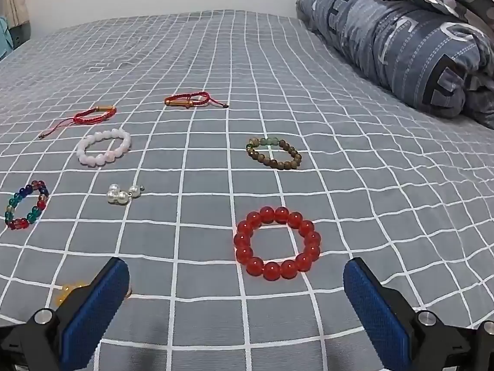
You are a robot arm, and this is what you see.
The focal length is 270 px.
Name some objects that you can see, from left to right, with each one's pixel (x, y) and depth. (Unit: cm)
multicolored bead bracelet: [40, 186], 24.2 cm
red string bracelet: [78, 119], 34.9 cm
pearl hair tie: [109, 156], 28.0 cm
pearl hair tie: [115, 195], 23.6 cm
red string bracelet: [186, 100], 42.1 cm
red bead bracelet: [254, 266], 19.5 cm
brown bead bracelet: [254, 142], 31.9 cm

